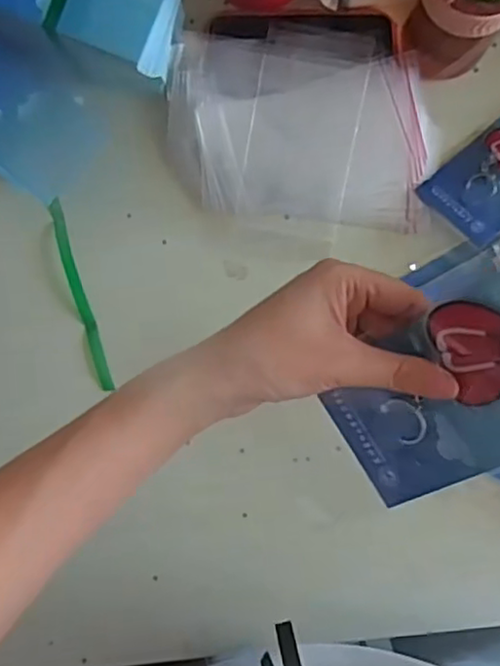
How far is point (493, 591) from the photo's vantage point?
0.585 meters

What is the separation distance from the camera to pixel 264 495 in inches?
23.27

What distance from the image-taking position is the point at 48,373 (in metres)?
0.662

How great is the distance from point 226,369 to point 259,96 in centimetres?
34.6

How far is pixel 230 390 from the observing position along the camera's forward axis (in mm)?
303

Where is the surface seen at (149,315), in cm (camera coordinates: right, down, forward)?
(-9.2, -1.6, 60.2)

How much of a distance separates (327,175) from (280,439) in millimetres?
239

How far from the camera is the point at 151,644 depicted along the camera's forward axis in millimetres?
602

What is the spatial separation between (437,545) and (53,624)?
0.353 m

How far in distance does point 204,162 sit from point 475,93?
0.248 m

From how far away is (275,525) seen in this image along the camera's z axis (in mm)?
592

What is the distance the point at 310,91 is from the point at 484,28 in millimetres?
148

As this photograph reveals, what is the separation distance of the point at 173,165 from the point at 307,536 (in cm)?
35.4

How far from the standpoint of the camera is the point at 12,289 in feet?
2.114

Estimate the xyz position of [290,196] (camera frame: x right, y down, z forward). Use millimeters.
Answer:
(36, -122, 583)

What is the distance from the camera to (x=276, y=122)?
0.570 meters

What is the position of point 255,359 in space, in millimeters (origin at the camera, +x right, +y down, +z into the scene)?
(3, 12, 301)

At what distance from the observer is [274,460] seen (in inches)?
23.24
